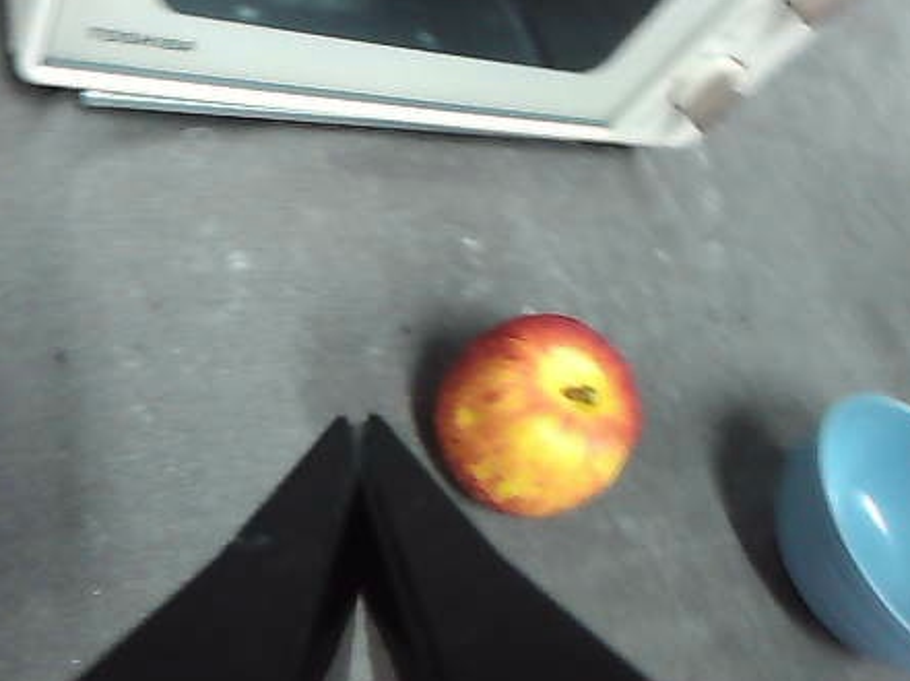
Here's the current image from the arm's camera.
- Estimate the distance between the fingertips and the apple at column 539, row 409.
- Distance is 22.9 cm.
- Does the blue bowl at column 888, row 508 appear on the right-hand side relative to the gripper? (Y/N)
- Y.
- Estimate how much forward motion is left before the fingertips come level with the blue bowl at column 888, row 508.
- Still 27.2 cm.
